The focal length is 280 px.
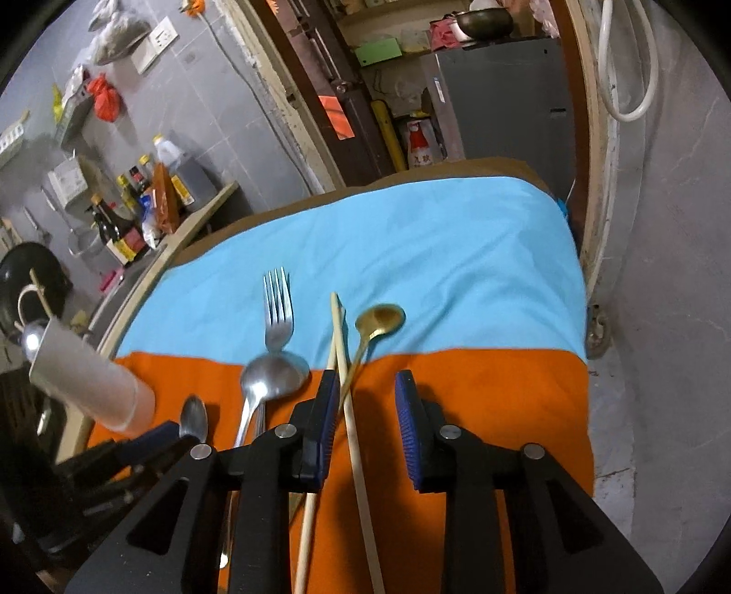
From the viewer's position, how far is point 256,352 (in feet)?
0.64

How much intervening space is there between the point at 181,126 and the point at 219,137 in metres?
0.13

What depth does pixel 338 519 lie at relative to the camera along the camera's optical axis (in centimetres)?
10.6

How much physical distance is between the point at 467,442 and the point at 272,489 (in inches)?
2.18

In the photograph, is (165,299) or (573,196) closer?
(165,299)

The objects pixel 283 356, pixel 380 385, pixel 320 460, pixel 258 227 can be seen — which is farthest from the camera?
pixel 258 227

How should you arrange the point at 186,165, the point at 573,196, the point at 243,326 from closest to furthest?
the point at 243,326
the point at 186,165
the point at 573,196

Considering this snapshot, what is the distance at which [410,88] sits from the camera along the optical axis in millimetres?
1321

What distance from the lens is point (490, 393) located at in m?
0.12

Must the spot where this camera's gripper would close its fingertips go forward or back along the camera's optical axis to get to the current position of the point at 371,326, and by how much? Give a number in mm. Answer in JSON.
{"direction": "forward", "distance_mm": 35}

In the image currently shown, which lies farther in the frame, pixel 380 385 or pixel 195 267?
pixel 195 267

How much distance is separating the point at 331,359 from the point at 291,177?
62.0cm

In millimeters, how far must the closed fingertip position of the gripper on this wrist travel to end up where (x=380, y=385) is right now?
20

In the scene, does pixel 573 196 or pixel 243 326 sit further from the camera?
pixel 573 196

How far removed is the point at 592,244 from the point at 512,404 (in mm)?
825

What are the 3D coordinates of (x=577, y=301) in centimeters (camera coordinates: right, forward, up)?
(13.9, 14.2, 0.3)

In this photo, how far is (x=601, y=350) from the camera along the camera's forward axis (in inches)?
26.31

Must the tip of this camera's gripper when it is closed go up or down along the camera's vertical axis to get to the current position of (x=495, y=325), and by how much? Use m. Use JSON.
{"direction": "up", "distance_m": 0.026}

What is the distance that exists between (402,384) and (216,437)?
0.14 metres

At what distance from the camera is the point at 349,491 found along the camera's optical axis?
0.375ft

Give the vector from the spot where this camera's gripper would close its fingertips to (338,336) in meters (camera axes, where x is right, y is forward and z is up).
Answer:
(-0.016, 0.042, 0.018)

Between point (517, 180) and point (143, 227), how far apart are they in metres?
0.85

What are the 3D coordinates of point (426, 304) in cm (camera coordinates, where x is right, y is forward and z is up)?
(3.7, 16.2, 0.1)

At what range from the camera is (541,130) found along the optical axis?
2.260ft

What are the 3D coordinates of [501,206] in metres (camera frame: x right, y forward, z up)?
(0.100, 0.176, 0.071)

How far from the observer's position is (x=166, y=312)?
27.8 centimetres

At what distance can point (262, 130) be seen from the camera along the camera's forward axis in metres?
0.55
